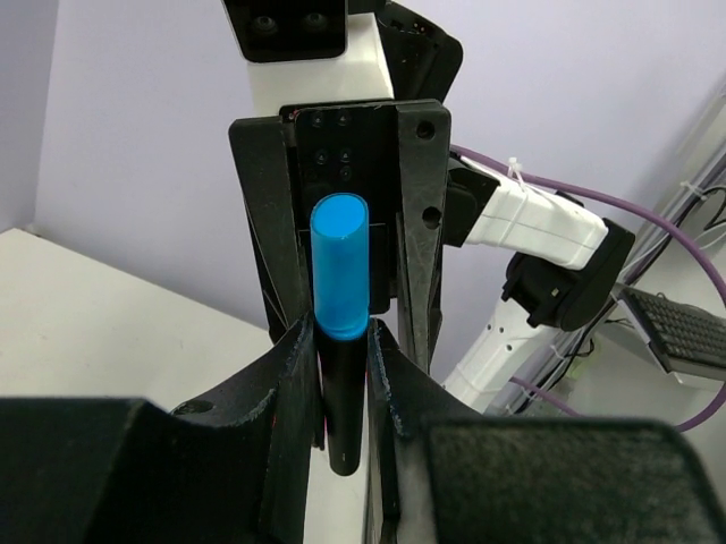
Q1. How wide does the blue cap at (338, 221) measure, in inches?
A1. 0.6 in

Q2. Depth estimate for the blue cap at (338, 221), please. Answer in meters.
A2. 0.115 m

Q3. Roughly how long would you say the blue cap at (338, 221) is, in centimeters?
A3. 4.3 cm

